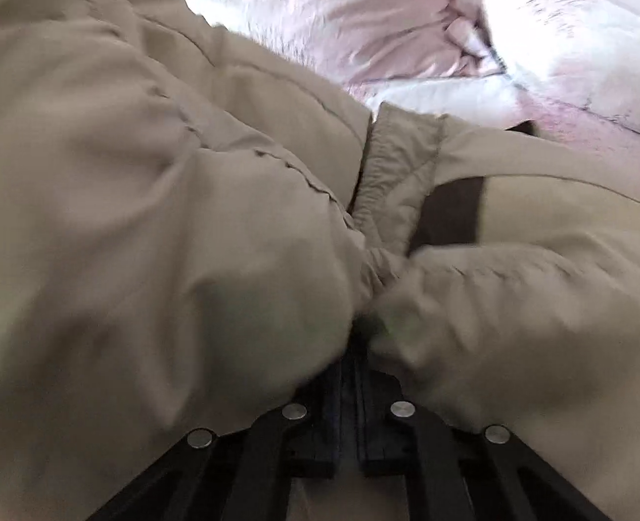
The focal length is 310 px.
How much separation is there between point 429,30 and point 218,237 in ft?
0.976

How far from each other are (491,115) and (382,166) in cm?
13.9

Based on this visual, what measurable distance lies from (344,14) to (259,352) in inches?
11.95

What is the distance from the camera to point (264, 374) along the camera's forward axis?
87 mm

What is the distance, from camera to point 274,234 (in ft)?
0.290

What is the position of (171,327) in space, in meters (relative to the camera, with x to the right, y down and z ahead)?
(-0.044, 0.019, 0.080)

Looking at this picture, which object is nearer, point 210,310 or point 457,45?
point 210,310

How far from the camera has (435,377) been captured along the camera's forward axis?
8.6cm

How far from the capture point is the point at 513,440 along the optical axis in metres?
0.053

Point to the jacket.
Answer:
[148,249]

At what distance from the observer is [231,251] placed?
84 millimetres

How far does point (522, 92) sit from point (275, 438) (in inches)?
12.89

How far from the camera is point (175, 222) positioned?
0.084 meters

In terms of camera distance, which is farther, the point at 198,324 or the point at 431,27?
the point at 431,27

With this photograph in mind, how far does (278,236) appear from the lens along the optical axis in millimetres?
89

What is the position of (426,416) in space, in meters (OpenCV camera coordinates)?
(0.026, 0.039, 0.066)

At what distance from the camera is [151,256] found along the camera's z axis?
79 millimetres

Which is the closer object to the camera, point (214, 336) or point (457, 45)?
point (214, 336)
